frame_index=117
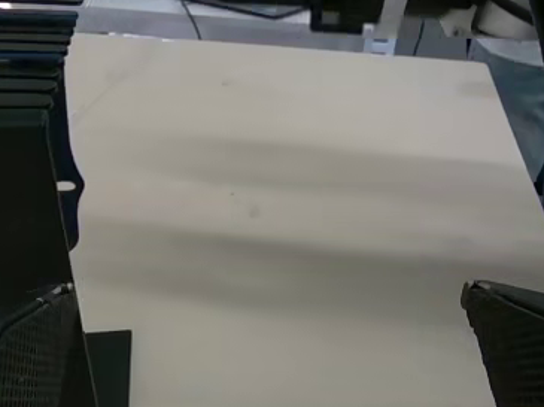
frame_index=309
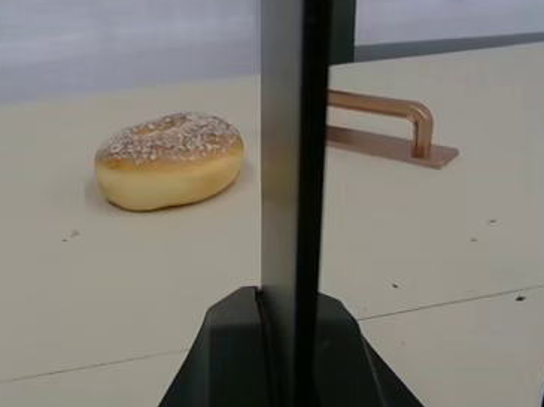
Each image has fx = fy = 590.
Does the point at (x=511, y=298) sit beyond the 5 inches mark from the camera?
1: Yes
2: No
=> 1: Yes
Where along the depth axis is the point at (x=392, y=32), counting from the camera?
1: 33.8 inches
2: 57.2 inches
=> 1: 33.8 inches
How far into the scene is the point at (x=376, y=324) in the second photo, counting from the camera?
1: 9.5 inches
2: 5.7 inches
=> 1: 9.5 inches
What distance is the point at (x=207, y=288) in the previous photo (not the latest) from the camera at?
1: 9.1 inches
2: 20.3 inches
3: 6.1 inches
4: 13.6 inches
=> 4: 13.6 inches
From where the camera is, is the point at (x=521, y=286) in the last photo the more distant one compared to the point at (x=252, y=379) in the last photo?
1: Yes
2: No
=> 1: Yes
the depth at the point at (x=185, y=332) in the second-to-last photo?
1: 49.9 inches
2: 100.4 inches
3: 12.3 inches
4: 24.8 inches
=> 3: 12.3 inches
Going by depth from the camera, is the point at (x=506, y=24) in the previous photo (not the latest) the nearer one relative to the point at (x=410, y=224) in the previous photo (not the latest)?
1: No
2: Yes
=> 2: Yes
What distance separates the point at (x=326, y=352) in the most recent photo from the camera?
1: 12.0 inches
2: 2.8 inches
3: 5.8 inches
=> 2: 2.8 inches
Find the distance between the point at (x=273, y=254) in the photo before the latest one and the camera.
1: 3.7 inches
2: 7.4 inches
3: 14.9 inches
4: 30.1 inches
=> 3: 14.9 inches
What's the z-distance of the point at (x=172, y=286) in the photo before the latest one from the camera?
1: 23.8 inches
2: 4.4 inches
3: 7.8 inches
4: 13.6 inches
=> 4: 13.6 inches
